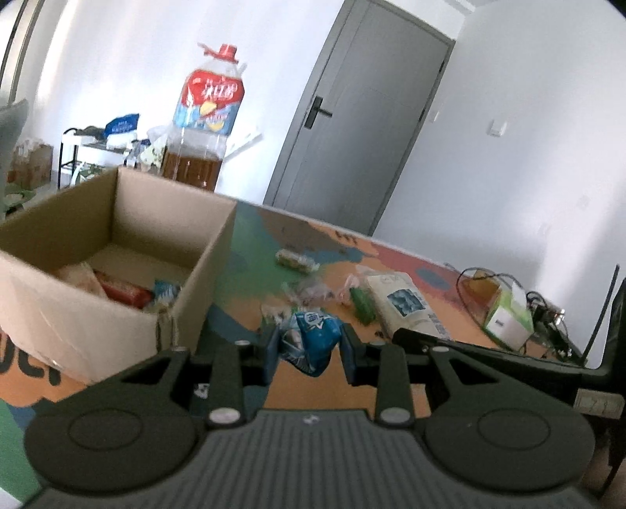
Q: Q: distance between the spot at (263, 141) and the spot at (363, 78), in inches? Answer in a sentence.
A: Between the spot at (263, 141) and the spot at (363, 78), the distance is 32.2 inches.
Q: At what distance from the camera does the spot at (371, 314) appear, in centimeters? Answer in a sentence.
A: Seen from the camera, the spot at (371, 314) lies at a depth of 36.3 centimeters.
